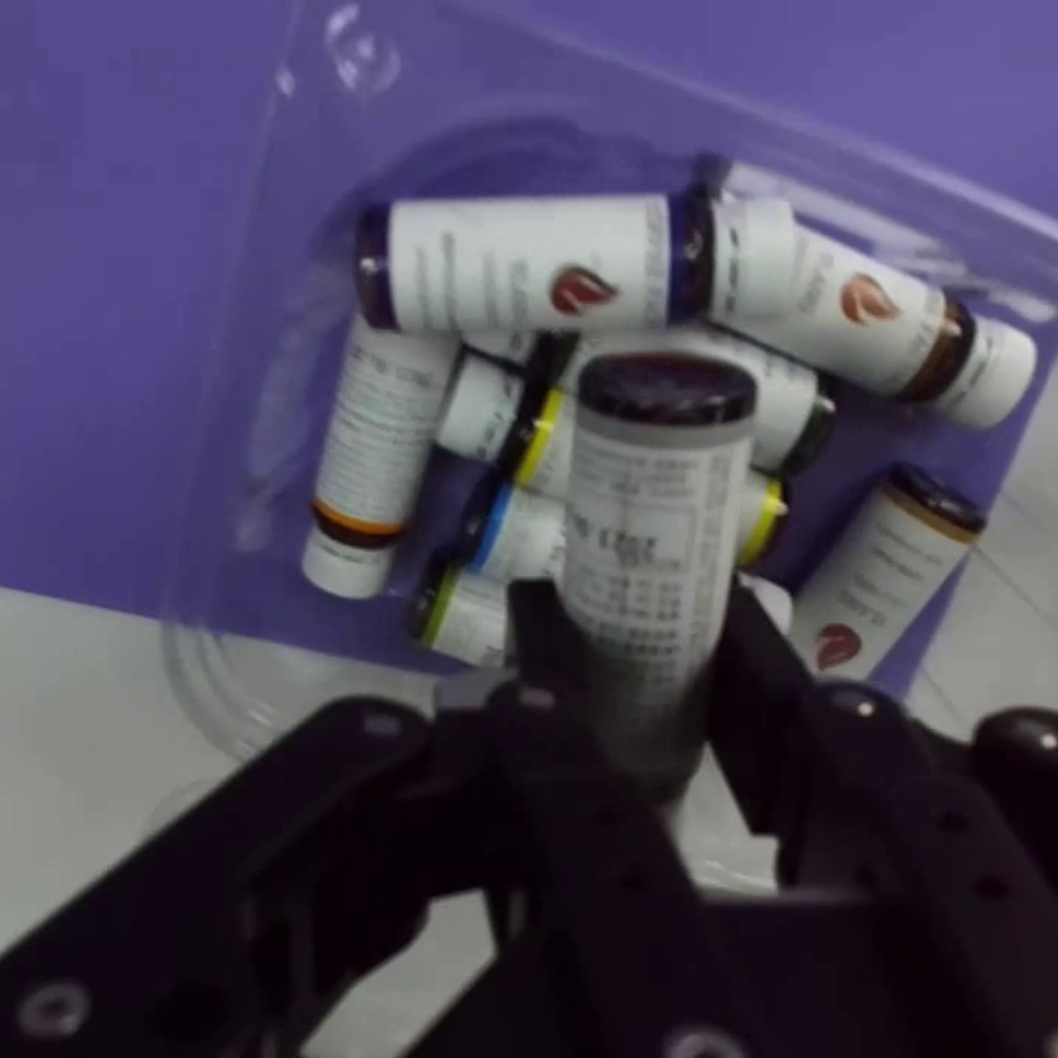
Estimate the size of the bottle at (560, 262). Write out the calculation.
Actual size ≈ 7.9 cm
Endpoints: (354, 271), (792, 254)
Size in the image = √((792 − 354)² + (271 − 254)²) = 438 px
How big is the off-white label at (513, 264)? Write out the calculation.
Actual size ≈ 5.0 cm
Endpoints: (390, 267), (669, 261)
Size in the image = √((669 − 390)² + (267 − 261)²) = 279 px
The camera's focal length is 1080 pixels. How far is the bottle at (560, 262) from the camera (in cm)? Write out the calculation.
Distance from the camera = focal length × actual size ÷ size in the image = 1080 × 7.9 ÷ 438 = 19.5 cm
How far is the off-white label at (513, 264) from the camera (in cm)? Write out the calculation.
Distance from the camera = focal length × actual size ÷ size in the image = 1080 × 5.0 ÷ 279 = 19.4 cm
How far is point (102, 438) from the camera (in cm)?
26.9
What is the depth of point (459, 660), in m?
0.29
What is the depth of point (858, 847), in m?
0.11
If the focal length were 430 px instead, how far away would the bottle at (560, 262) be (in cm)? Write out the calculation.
Distance from the camera = focal length × actual size ÷ size in the image = 430 × 7.9 ÷ 438 = 7.8 cm
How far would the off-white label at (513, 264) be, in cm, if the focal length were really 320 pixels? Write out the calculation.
Distance from the camera = focal length × actual size ÷ size in the image = 320 × 5.0 ÷ 279 = 5.7 cm
